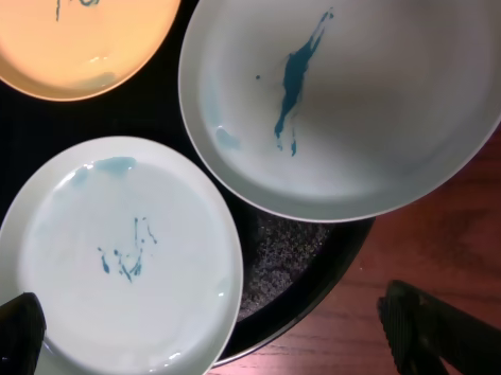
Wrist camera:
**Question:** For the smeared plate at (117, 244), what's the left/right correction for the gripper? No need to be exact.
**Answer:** 6cm left

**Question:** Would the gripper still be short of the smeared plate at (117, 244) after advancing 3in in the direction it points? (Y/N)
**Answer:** Y

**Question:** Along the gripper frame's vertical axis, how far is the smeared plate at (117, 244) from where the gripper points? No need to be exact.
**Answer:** 7cm down

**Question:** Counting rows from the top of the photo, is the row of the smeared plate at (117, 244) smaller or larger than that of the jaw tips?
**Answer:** smaller

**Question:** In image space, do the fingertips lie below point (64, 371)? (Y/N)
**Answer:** N

